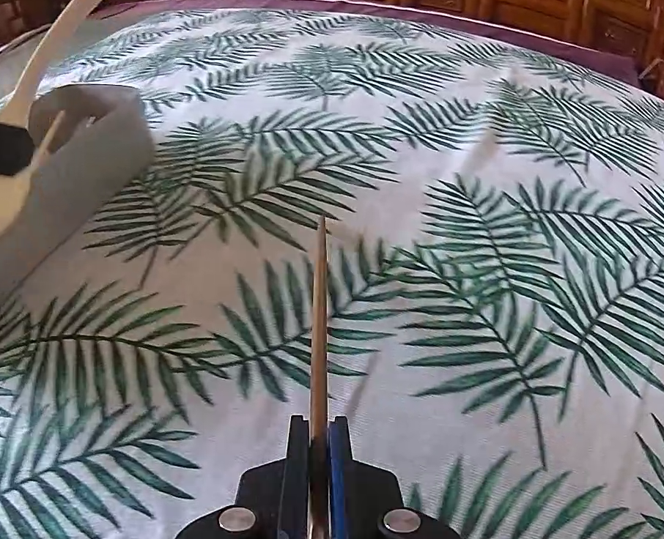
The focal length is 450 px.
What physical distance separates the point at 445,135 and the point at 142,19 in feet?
2.127

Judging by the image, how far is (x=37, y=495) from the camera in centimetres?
13.9

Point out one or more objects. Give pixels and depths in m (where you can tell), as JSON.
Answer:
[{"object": "grey utensil tray", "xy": [78, 172], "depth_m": 0.240}, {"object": "single chopstick", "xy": [318, 309]}]

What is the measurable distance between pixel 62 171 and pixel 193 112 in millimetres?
152

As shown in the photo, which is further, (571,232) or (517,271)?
(571,232)

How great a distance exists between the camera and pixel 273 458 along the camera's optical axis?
15.6 cm

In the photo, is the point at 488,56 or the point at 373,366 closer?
the point at 373,366

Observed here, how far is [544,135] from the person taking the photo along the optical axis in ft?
1.077

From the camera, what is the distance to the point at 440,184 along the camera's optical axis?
274 millimetres

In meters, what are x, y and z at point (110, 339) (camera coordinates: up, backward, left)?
(-0.031, -0.195, 0.105)

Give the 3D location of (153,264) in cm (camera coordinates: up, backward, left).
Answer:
(0.4, -22.8, 9.5)

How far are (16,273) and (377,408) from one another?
213mm

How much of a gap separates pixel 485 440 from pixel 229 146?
245mm

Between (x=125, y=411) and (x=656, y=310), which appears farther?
(x=656, y=310)

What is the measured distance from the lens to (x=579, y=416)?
16.4cm

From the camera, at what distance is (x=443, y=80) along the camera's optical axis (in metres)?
0.397

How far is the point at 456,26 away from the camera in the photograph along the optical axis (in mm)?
902

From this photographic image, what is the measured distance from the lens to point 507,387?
0.576 feet
